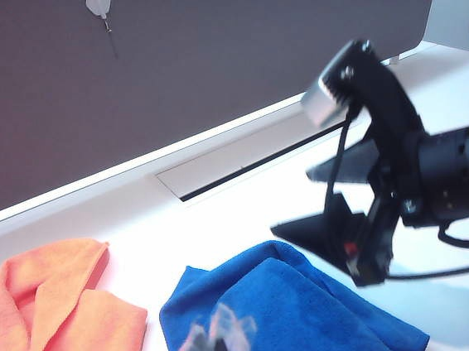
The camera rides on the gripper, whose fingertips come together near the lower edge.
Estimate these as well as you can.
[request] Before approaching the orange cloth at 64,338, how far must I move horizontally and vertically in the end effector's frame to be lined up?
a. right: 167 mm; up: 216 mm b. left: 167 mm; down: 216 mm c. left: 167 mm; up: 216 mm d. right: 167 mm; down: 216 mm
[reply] b.
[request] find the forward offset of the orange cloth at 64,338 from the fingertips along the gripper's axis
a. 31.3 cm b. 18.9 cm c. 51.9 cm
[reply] b.
